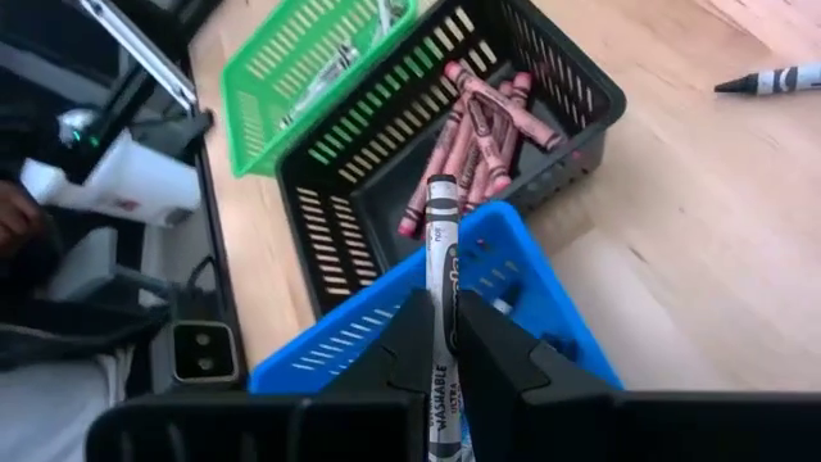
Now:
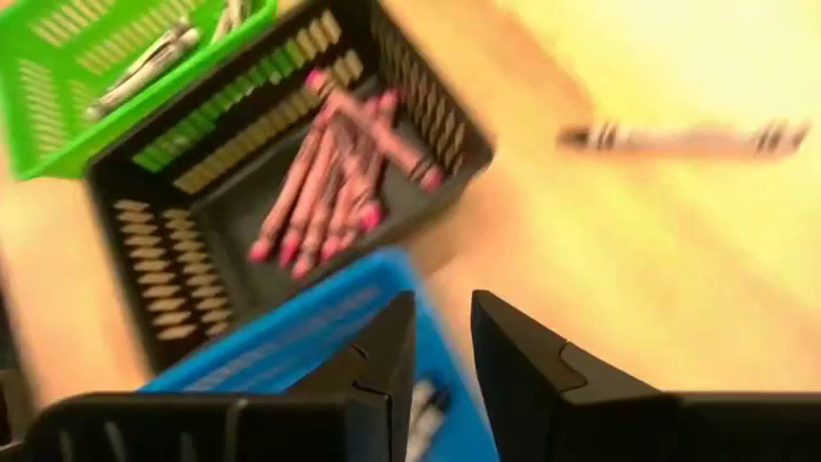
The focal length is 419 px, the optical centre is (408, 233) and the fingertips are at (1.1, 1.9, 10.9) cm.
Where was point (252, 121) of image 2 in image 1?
[399, 114]
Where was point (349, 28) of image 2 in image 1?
[479, 21]
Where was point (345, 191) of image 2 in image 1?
[482, 167]
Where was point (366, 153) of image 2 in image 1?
[501, 131]
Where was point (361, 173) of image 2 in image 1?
[495, 149]
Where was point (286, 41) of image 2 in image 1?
[425, 40]
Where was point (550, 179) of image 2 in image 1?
[704, 136]
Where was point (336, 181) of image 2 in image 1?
[474, 160]
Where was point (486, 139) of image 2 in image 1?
[613, 95]
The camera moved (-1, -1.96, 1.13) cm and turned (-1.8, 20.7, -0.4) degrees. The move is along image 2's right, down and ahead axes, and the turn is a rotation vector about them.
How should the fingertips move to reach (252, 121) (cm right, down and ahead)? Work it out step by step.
Same point in image 1: (399, 114)
Lens distortion: small
Corrected for the turn = (399, 114) rotated by (1.8, -20.7, 0.4) degrees = (239, 89)
Parallax in y = 89 - 121 = -32 px
Pixels from centre = 89 - 233 = -144 px
Depth = (focal length · move down - pixels from centre · move ahead) / parallax = (419 · (-1.96) - (-144) · 1.13) / (-32) = (-821.24 - (-162.72)) / (-32) = -658.52 / (-32) = 20.6 cm
Right of the camera ≈ -7.8 cm
Down from the camera ≈ -5.6 cm
Offset = (right, down, depth) - fingertips = (-7.8, -5.6, 20.6) - (1.1, 1.9, 10.9) = (-8.9, -7.5, 9.7) cm
Between the fingers? no
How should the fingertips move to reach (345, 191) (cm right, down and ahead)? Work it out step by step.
Same point in image 1: (482, 167)
Lens distortion: small
Corrected for the turn = (482, 167) rotated by (1.8, -20.7, 0.4) degrees = (329, 153)
Parallax in y = 153 - 191 = -38 px
Pixels from centre = 153 - 233 = -80 px
Depth = (focal length · move down - pixels from centre · move ahead) / parallax = (419 · (-1.96) - (-80) · 1.13) / (-38) = (-821.24 - (-90.4)) / (-38) = -730.84 / (-38) = 19.2 cm
Right of the camera = (x - centre x) · depth / focal length = (345 - 408) · 19.2 / 419 = -2.9 cm
Down from the camera = (y - centre y) · depth / focal length = (191 - 233) · 19.2 / 419 = -1.9 cm
Offset = (right, down, depth) - fingertips = (-2.9, -1.9, 19.2) - (1.1, 1.9, 10.9) = (-4.0, -3.8, 8.3) cm
Between the fingers? no
